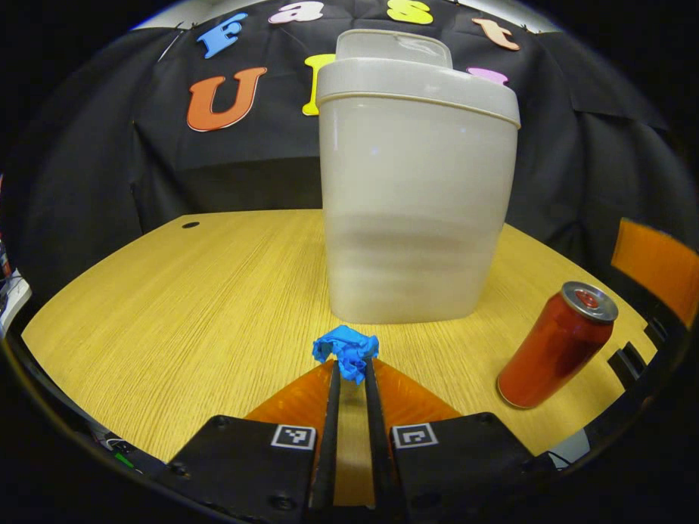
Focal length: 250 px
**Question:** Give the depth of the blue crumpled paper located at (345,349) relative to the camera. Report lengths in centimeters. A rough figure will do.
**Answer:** ~14 centimeters

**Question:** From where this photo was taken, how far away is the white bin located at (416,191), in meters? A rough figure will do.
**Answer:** ~0.17 meters

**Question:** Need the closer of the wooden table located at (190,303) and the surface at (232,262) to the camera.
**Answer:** the wooden table located at (190,303)

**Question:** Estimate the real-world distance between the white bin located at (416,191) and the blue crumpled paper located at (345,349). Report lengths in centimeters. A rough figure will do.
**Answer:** ~14 centimeters

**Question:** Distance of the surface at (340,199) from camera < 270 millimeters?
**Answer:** yes

